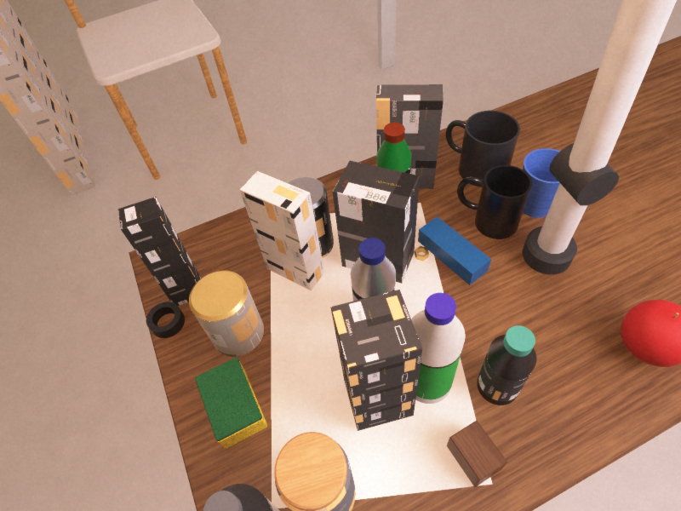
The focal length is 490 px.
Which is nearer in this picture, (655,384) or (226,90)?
(655,384)

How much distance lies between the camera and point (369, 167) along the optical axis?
63.6cm

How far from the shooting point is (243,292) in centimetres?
60.4

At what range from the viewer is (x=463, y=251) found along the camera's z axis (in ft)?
2.334

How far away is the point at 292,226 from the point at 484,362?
0.284 m

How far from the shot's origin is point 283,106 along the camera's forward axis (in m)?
2.172

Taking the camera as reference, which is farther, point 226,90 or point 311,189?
point 226,90

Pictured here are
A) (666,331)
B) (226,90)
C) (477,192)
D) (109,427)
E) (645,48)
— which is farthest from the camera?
(226,90)

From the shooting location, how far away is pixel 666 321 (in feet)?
1.887

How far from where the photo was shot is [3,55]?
4.900 feet

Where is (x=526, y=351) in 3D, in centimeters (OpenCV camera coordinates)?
(19.4, 10.0, 50.7)

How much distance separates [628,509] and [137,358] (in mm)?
1375

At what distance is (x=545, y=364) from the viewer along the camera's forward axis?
2.080ft

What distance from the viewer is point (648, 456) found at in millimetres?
1217

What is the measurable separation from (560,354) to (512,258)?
6.31 inches

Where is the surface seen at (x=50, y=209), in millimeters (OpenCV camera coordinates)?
(-1132, -181, 1903)

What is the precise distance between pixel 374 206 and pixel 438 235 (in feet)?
0.548
